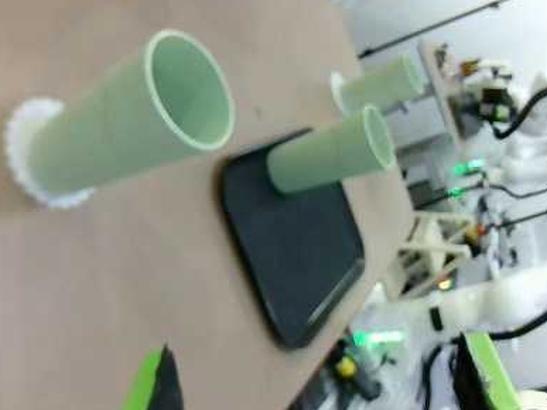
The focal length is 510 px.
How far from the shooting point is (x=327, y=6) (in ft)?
3.761

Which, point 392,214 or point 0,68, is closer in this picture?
point 0,68

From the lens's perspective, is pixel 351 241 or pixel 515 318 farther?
pixel 515 318

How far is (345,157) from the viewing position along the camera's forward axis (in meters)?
0.635

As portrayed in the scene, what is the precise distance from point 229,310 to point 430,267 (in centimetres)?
180.4

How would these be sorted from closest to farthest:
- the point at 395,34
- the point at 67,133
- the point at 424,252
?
the point at 67,133 < the point at 424,252 < the point at 395,34

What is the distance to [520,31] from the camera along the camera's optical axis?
2.803 m

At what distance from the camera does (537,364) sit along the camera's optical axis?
3.121 m

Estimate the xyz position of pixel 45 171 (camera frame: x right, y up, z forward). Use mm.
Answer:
(-181, 25, 384)

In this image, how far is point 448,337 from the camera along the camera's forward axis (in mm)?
1099

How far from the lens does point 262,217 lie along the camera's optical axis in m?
0.667

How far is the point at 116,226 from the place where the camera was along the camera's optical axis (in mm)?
459

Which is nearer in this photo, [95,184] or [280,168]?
[95,184]

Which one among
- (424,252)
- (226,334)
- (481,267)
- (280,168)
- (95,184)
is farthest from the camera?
(481,267)

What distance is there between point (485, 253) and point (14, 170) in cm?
267.4

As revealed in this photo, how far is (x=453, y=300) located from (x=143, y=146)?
0.942m

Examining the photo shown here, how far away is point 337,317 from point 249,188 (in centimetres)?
25.4

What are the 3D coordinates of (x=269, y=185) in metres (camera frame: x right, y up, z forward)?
(-0.006, 0.026, 0.702)

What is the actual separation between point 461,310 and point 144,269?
2.692 feet

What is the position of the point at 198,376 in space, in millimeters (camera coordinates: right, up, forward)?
(-75, -173, 495)

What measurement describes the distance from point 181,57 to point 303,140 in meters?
0.334

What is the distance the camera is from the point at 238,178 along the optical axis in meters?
0.644

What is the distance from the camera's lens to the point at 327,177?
26.35 inches
